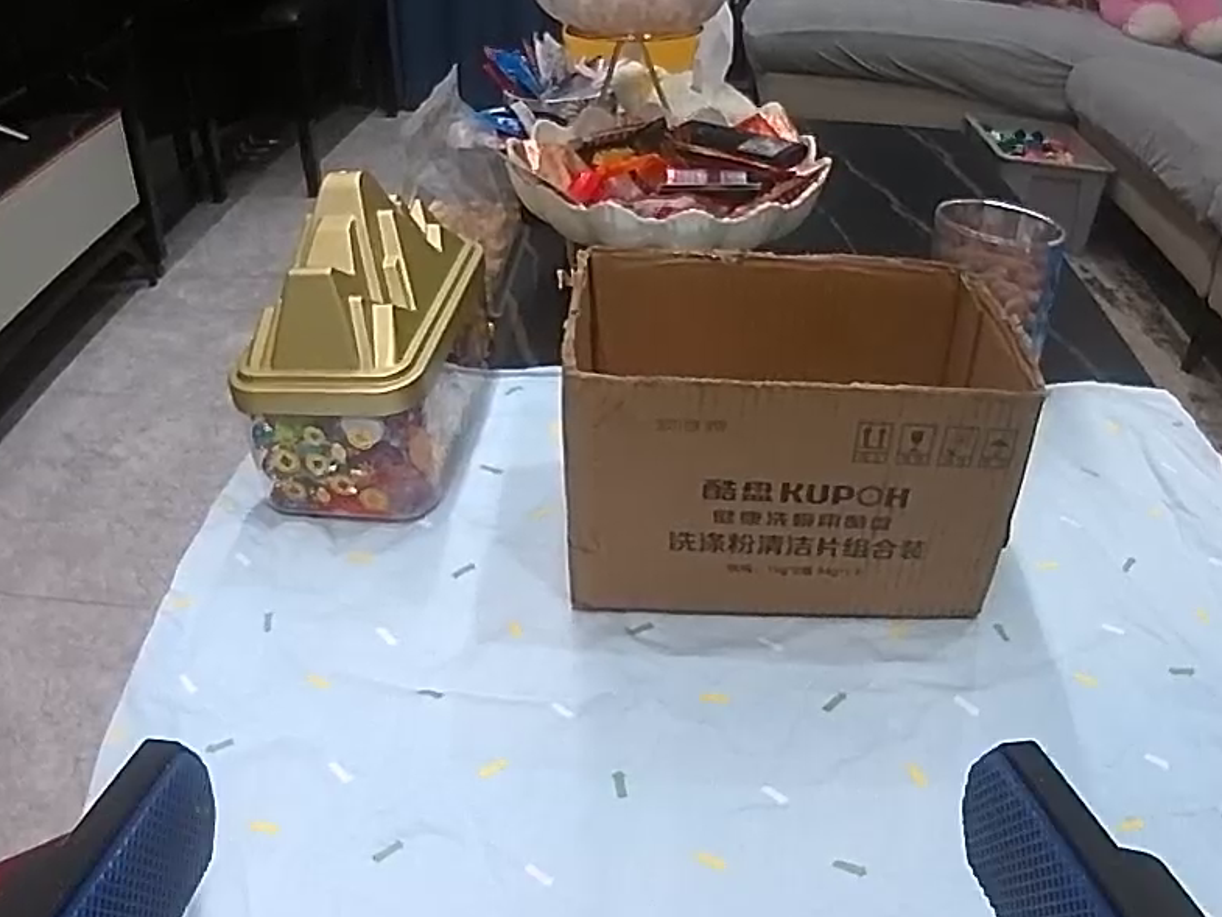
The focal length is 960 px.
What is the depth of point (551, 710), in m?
0.47
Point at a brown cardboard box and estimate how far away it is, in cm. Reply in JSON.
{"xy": [785, 432], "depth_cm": 44.3}
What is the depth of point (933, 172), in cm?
110.8
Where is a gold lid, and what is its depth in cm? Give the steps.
Position in the image: (379, 284)
Opposite edges: (282, 282), (439, 355)
Size in the image = sqrt((439 - 282)**2 + (355 - 282)**2) = 173 px
Actual size ~ 10.4 cm
Distance from the camera = focal length * actual size / size in the image = 960 * 10.4 / 173 = 57.7 cm
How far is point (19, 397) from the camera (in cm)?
151.4
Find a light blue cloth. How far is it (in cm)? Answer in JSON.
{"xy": [551, 881], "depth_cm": 39.8}
